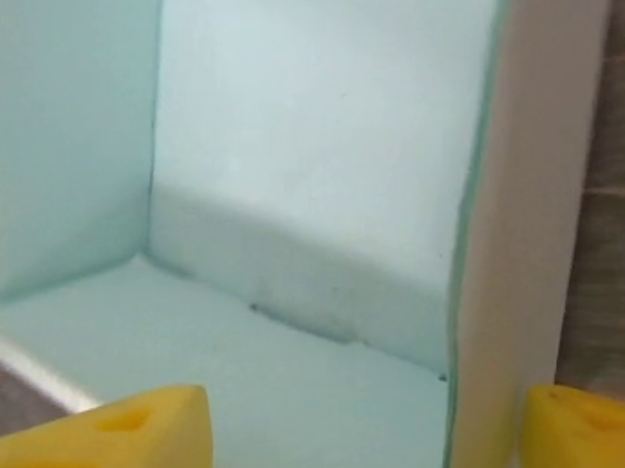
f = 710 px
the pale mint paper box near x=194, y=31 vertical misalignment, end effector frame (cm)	up: 2.9
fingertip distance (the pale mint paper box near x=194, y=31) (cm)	9.2
